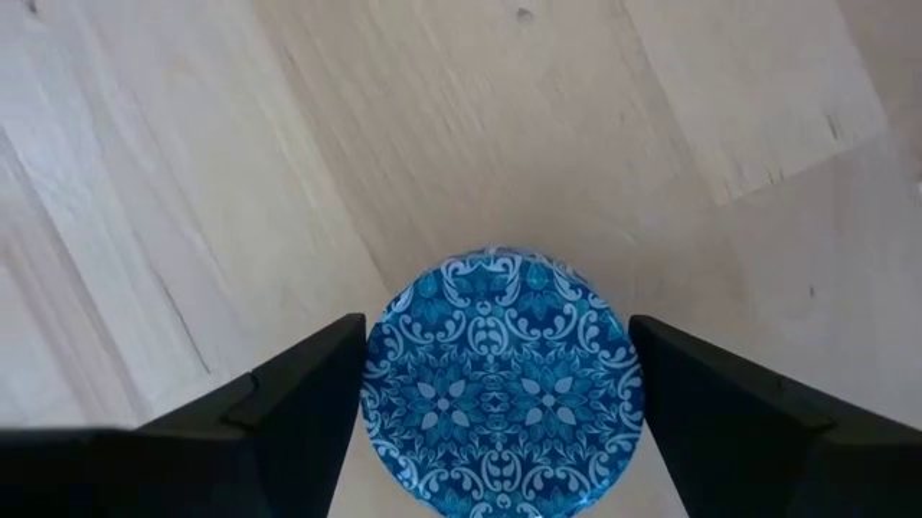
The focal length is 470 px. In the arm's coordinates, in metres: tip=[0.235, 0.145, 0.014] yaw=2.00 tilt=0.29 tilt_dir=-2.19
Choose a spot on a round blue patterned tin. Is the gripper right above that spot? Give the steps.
Round blue patterned tin: pixel (497, 380)
Going straight down, the gripper lands at: (504, 335)
Offset right in the picture ≈ 0.000 m
Offset up in the picture ≈ -0.005 m
Picture right, in the arm's axes = (cos(yaw), sin(yaw)) = (cos(2.00), sin(2.00)) = (-0.416, 0.909)
Picture up, in the arm's axes = (-sin(yaw), cos(yaw)) = (-0.909, -0.416)
Move = offset right × picture right + offset up × picture up = 0.000 × (-0.416, 0.909) + (-0.005) × (-0.909, -0.416) = (0.005, 0.002) m
Target = tip + move = (0.235, 0.145) + (0.005, 0.002) = (0.240, 0.147) m
Distance to move = √(0.005² + 0.002²) = 0.005 m
Lined up (within 0.02 m)? 0.005 < 0.02, so yes
